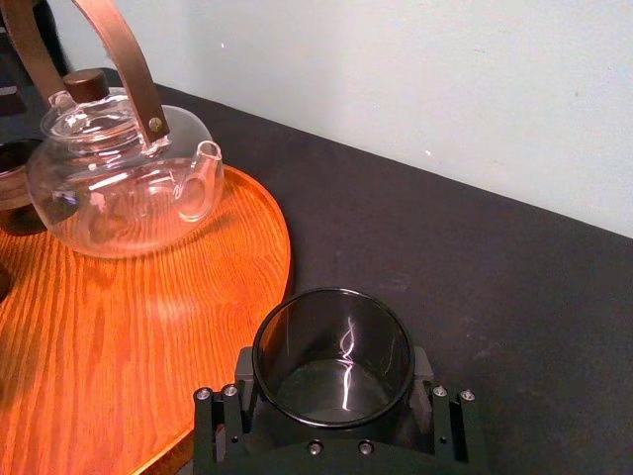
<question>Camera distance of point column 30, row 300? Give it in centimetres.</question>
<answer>Somewhere near 28.2 cm.</answer>
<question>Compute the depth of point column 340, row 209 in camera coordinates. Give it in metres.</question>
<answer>It's about 0.347 m away.</answer>
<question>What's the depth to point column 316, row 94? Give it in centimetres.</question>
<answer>Point column 316, row 94 sits about 43.5 cm away.</answer>
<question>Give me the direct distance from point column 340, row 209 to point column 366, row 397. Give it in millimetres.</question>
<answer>It comes to 187 mm.</answer>
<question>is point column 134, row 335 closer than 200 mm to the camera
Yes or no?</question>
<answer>No</answer>
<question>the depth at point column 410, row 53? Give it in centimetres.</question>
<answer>33.8 cm, roughly.</answer>
